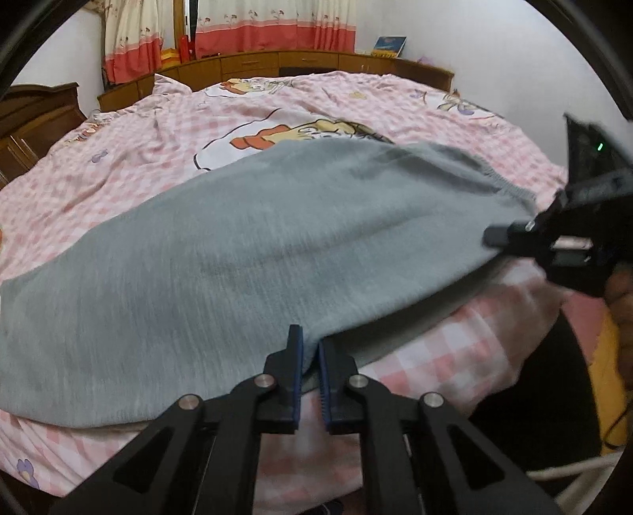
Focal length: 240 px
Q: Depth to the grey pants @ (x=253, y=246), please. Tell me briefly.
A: The camera is separated from the grey pants @ (x=253, y=246) by 15.4 cm.
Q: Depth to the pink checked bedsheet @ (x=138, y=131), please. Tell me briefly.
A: The camera is separated from the pink checked bedsheet @ (x=138, y=131) by 41.4 cm.
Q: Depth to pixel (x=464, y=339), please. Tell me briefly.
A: The camera is separated from pixel (x=464, y=339) by 13.2 cm.
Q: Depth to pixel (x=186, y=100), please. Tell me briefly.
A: The camera is separated from pixel (x=186, y=100) by 59.2 cm.
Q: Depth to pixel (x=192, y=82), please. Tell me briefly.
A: The camera is separated from pixel (x=192, y=82) by 146.1 cm.
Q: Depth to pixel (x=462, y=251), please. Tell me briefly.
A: The camera is separated from pixel (x=462, y=251) by 15.4 cm.
